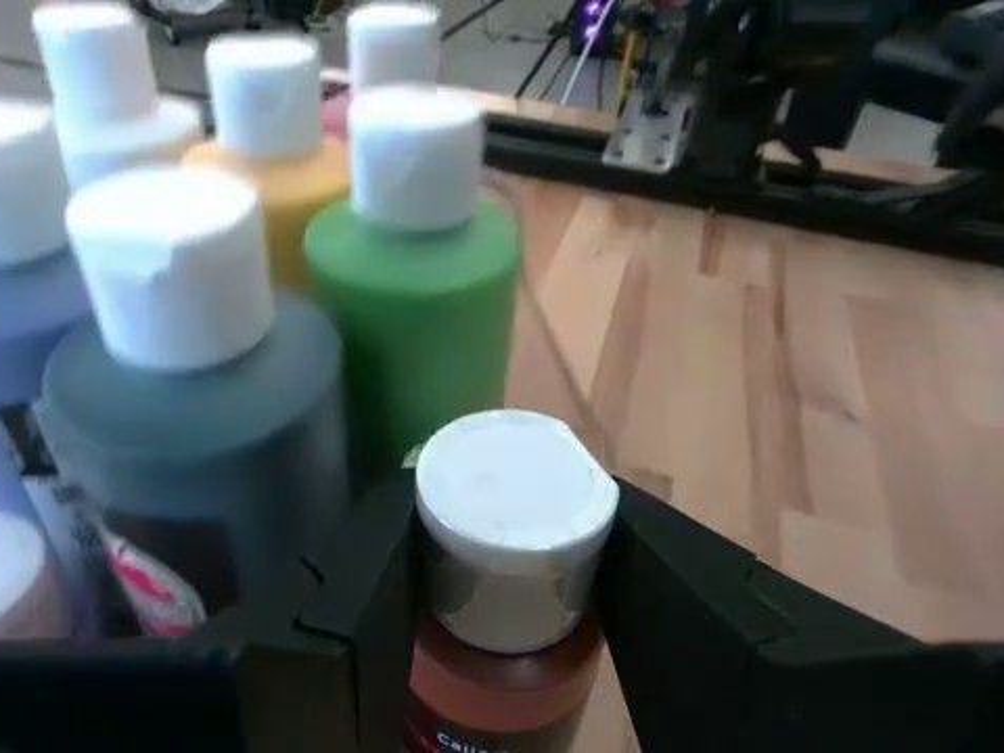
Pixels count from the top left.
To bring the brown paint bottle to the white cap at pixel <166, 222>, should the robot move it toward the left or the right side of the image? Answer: left
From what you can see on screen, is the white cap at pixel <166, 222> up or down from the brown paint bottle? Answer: up
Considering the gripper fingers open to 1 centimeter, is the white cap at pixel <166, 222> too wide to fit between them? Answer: yes
